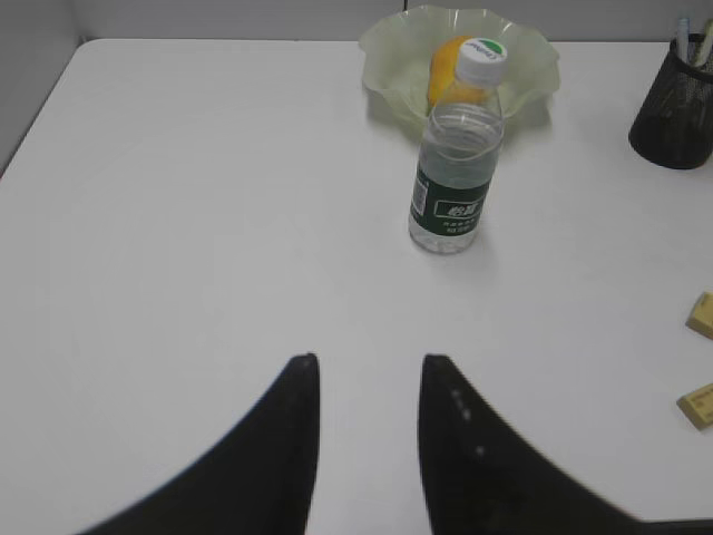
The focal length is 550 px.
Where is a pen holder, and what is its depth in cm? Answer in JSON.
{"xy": [672, 130], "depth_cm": 52.3}
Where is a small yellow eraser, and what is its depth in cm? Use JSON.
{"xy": [696, 404], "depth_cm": 36.3}
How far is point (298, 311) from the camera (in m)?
0.41
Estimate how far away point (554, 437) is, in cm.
35.4
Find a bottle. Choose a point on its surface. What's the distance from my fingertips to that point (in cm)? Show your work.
Where the fingertips would meet: at (369, 409), depth ≈ 12.0 cm
Bottle: at (459, 153), depth ≈ 37.9 cm
Ahead = object depth - fingertip depth = 37.9 - 12.0 = 25.9 cm
Right of the fingertips ≈ 6.8 cm
Down from the fingertips ≈ -10.0 cm
Total distance = √(ahead² + right² + down²) = √(25.9² + 6.8² + (-10.0)²) = 28.6 cm
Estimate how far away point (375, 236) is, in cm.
46.7
